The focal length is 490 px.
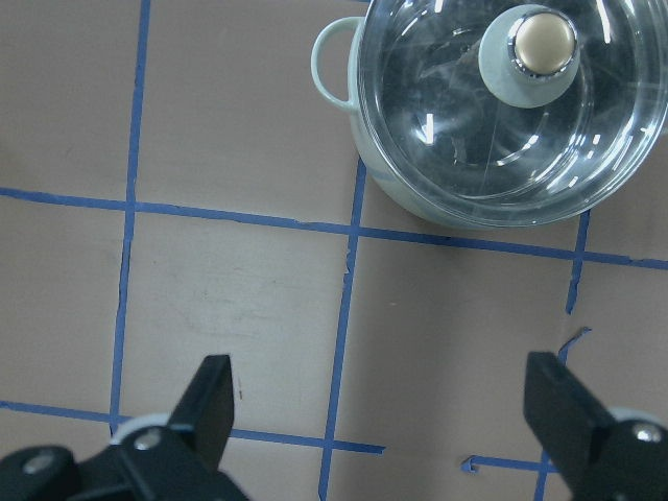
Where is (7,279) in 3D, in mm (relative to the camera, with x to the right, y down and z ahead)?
(-361, 33, 524)

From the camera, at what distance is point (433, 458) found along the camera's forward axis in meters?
0.537

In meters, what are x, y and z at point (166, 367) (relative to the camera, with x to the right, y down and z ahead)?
(-0.192, 0.130, 0.532)

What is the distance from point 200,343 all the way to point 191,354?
0.016 meters

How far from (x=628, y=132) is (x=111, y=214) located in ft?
1.607

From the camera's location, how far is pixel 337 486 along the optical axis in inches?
21.32

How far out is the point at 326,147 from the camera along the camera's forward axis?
0.509 metres

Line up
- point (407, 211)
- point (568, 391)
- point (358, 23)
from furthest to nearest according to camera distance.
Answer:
point (407, 211)
point (358, 23)
point (568, 391)

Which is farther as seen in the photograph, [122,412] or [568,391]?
[122,412]

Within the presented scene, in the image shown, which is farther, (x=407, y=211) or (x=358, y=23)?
(x=407, y=211)

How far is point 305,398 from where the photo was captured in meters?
0.533

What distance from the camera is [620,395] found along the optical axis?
528mm

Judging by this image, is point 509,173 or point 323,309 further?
point 323,309

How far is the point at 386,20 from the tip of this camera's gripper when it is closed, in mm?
301

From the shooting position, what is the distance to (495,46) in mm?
330

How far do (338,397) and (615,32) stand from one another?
0.425 m

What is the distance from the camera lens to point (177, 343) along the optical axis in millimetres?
529

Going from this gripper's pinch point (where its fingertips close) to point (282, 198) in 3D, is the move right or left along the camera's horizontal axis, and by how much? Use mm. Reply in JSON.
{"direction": "left", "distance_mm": 75}

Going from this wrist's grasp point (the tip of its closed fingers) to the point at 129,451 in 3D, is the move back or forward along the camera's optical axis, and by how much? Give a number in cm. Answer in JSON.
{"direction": "back", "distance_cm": 6.4}

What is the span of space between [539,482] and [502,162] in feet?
1.180

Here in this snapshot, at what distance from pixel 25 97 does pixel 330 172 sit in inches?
12.88

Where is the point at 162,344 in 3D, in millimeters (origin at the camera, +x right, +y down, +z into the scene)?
(-195, 104, 530)

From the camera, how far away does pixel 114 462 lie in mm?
95

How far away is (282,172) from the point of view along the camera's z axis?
511 mm

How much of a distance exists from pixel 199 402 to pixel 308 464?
471 mm

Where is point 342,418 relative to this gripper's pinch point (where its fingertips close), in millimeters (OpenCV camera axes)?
(-11, 147, 375)

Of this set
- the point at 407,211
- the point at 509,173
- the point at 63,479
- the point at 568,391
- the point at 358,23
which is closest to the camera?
the point at 63,479
